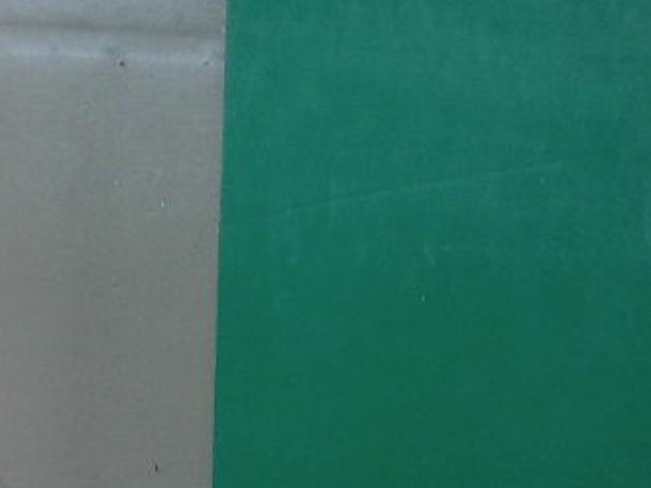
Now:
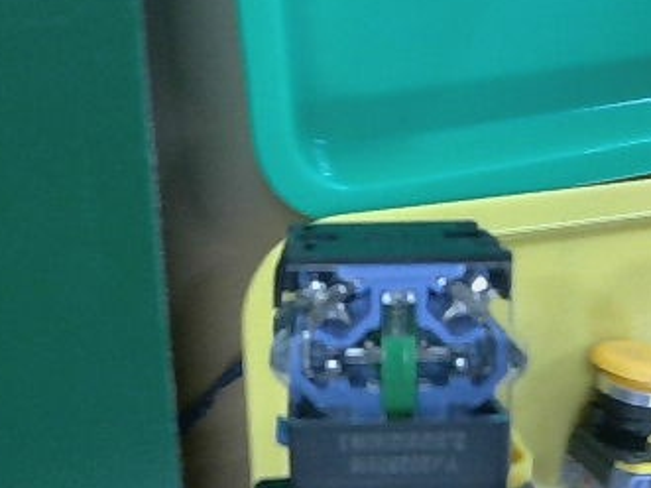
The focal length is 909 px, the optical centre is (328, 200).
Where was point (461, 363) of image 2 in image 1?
out of view
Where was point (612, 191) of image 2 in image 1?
out of view
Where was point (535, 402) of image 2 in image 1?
out of view
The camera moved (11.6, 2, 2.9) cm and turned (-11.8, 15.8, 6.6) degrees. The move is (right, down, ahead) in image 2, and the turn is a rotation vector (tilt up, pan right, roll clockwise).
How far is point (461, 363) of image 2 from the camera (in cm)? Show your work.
Match in image 1: out of view, so can't triangulate
Depth: about 13.9 cm
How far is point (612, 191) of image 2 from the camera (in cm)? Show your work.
Match in image 1: out of view, so can't triangulate
Depth: about 35.2 cm
